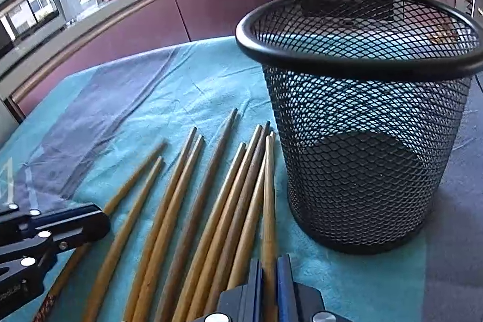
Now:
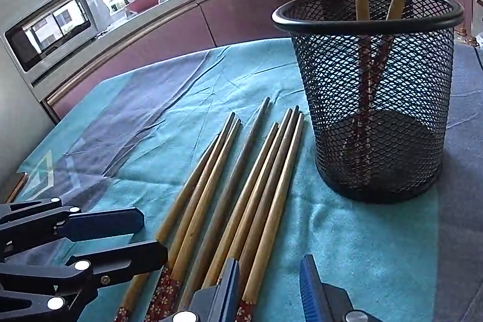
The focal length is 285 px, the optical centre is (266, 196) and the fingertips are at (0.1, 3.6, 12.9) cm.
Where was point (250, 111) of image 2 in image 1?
[216, 125]
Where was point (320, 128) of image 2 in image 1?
[293, 166]
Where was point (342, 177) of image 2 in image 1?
[317, 222]
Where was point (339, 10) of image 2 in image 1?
[318, 8]
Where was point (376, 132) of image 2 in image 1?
[357, 166]
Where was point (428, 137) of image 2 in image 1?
[419, 172]
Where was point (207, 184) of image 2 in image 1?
[166, 218]
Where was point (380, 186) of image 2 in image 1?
[362, 234]
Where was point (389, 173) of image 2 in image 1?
[372, 218]
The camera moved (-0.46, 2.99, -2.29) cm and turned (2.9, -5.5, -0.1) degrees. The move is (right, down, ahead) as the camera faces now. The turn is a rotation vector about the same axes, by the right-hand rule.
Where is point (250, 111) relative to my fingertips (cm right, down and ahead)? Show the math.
Same point in image 1: (216, 125)
Lens distortion: small
Corrected for the turn = (216, 125) rotated by (-2.9, 5.5, 0.1) degrees = (244, 141)
Shift in y = 141 - 111 = 30 px
Pixels from centre = 141 - 196 = -55 px
Depth = (focal length * move down - pixels from centre * move ahead) / shift = (285 * 2.99 - (-55) * (-2.29)) / 30 = (852.15 - 125.95) / 30 = 726.2 / 30 = 24.2 cm
Right of the camera ~ -1.4 cm
Down from the camera ~ -7.5 cm
Offset = (right, down, depth) - fingertips = (-1.4, -7.5, 24.2) - (0.1, 3.6, 12.9) = (-1.5, -11.1, 11.3) cm
Would closing now pinch that exact spot? no
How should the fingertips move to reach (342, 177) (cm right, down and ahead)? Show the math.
Same point in image 1: (317, 222)
Lens distortion: small
Corrected for the turn = (317, 222) rotated by (-2.9, 5.5, 0.1) degrees = (346, 237)
Shift in y = 237 - 177 = 60 px
Pixels from centre = 237 - 196 = 41 px
Depth = (focal length * move down - pixels from centre * move ahead) / shift = (285 * 2.99 - 41 * (-2.29)) / 60 = (852.15 - (-93.89)) / 60 = 946.04 / 60 = 15.8 cm
Right of the camera = (x - centre x) * depth / focal length = (342 - 266) * 15.8 / 285 = 4.2 cm
Down from the camera = (y - centre y) * depth / focal length = (177 - 196) * 15.8 / 285 = -1.1 cm
Offset = (right, down, depth) - fingertips = (4.2, -1.1, 15.8) - (0.1, 3.6, 12.9) = (4.1, -4.7, 2.9) cm
Would closing now pinch that exact spot? no
